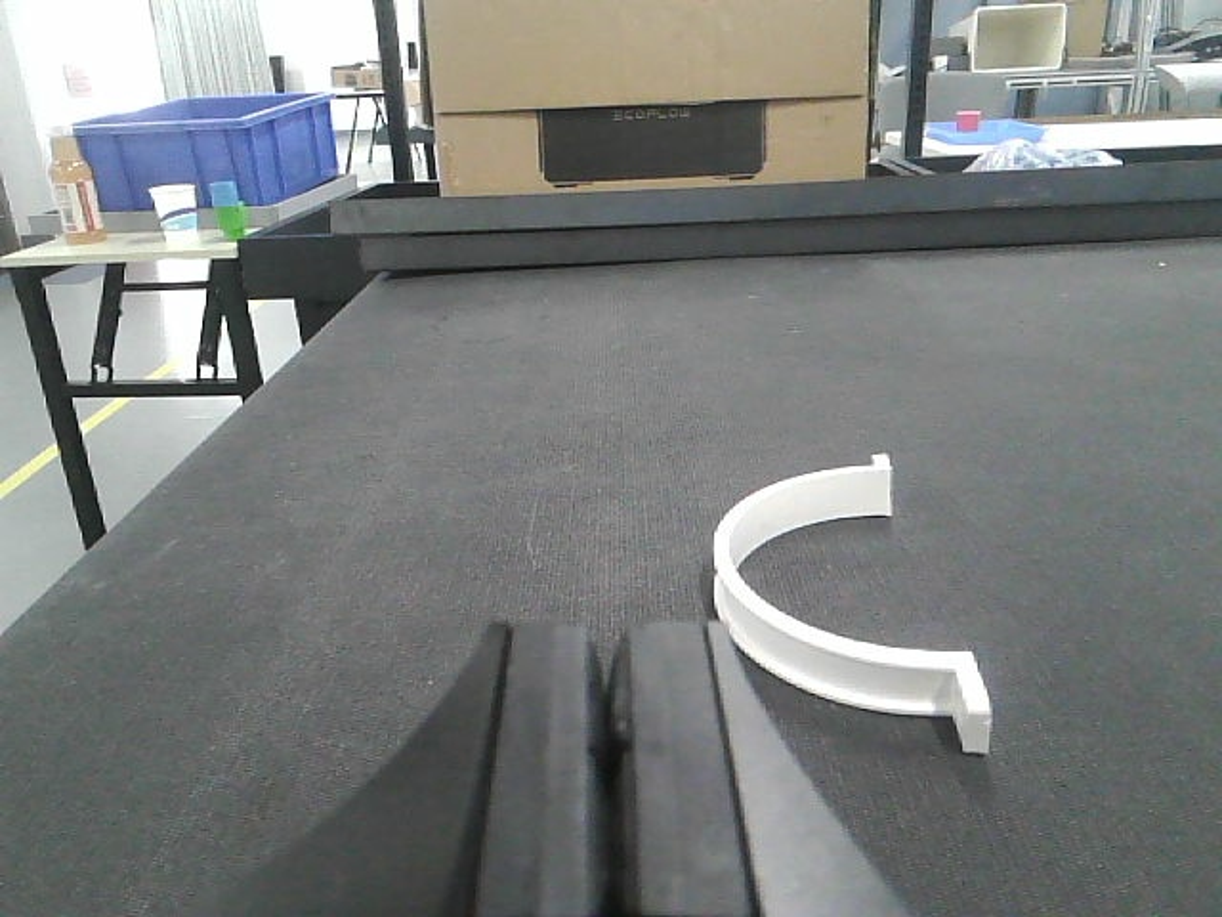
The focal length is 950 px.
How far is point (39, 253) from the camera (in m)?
1.550
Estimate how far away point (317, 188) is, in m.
1.809
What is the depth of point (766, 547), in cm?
45.1
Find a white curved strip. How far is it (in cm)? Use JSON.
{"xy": [892, 679], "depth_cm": 33.8}
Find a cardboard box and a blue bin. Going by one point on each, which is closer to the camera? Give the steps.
Cardboard box: pixel (506, 56), depth ≈ 100.1 cm
Blue bin: pixel (270, 144), depth ≈ 167.0 cm
Comparison: 100.1 < 167.0
Answer: cardboard box
